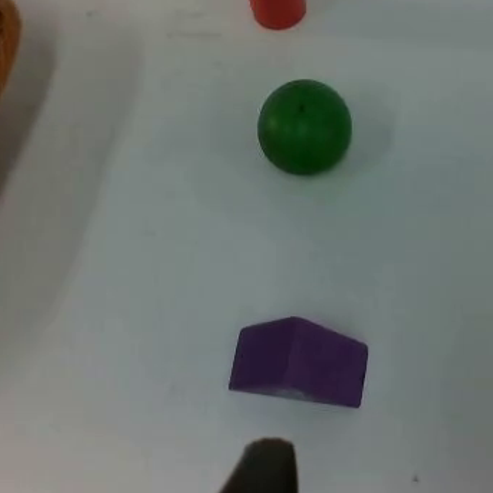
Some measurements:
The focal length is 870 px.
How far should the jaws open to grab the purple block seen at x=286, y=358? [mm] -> 33 mm or so.
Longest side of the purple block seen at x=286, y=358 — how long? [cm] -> It's about 5.7 cm long.
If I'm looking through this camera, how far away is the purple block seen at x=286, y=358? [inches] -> The purple block seen at x=286, y=358 sits about 14.0 in away.
